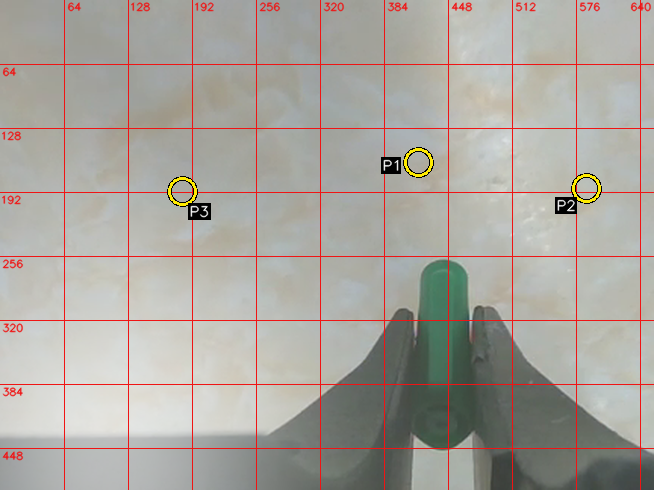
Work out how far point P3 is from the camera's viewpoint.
Its depth is about 25.5 cm.
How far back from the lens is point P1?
It's roughly 24.1 cm from the lens.
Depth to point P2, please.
Depth: 23.8 cm.
